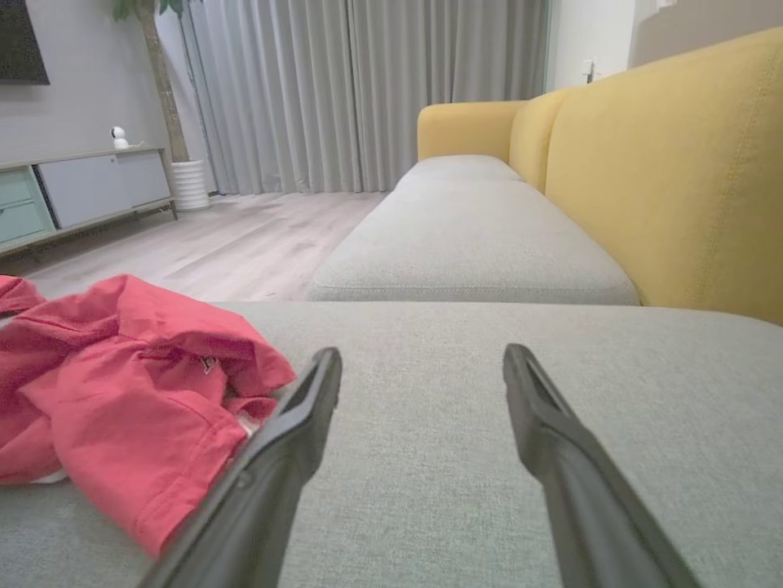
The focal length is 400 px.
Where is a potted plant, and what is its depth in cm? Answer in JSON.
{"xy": [189, 180], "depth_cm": 307.2}
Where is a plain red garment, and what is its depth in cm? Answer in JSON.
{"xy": [95, 398], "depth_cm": 21.9}
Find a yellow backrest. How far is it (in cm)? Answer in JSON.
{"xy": [744, 166], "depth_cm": 47.5}
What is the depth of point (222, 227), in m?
2.620
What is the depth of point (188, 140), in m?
3.466
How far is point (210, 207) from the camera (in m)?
3.327
